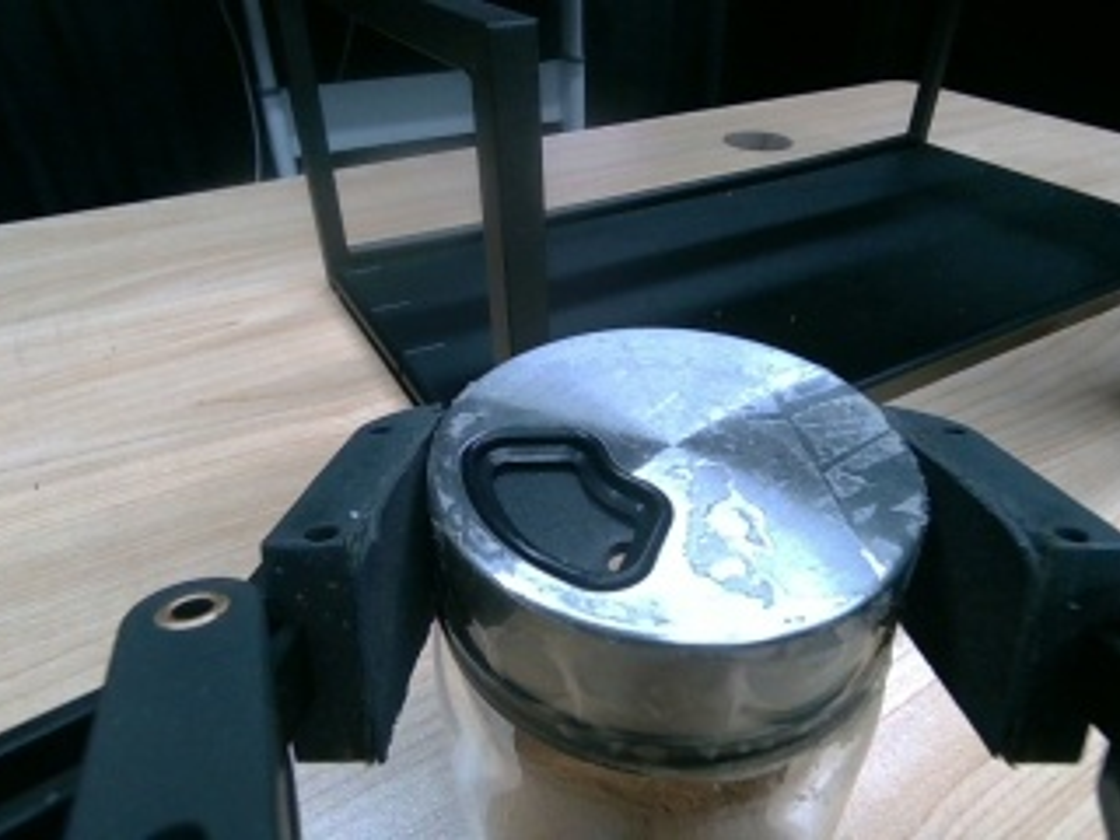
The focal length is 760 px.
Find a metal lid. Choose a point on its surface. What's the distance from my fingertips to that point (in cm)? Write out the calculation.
Where the fingertips would meet: pixel (645, 471), depth ≈ 11.4 cm
Metal lid: pixel (677, 484), depth ≈ 7.2 cm
Forward = object depth - fingertip depth = 7.2 - 11.4 = -4.2 cm
Right of the fingertips ≈ 0.0 cm
Down from the fingertips ≈ -0.1 cm
Distance = √(forward² + right² + down²) = √((-4.2)² + 0.0² + (-0.1)²) = 4.2 cm
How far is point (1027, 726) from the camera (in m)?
0.070
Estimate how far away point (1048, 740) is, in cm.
7.0
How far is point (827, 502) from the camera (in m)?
0.070
